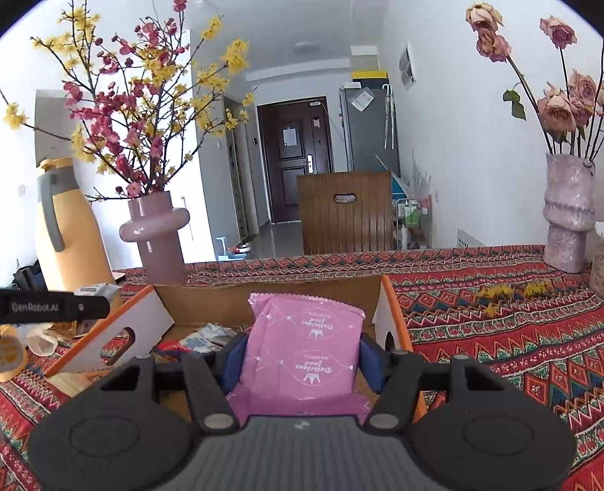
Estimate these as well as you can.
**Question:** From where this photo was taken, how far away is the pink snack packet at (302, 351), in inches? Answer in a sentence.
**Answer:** The camera sees the pink snack packet at (302, 351) at a depth of 4.3 in.

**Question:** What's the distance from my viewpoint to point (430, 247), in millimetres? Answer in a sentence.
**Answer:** Relative to the camera, point (430, 247) sits at a depth of 1924 mm.

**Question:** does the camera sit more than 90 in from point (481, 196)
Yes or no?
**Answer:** no

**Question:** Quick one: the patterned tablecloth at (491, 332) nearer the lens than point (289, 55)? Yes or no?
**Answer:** yes

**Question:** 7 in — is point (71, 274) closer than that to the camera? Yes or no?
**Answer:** no

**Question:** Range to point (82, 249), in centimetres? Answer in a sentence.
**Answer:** The estimated depth of point (82, 249) from the camera is 35.2 cm.

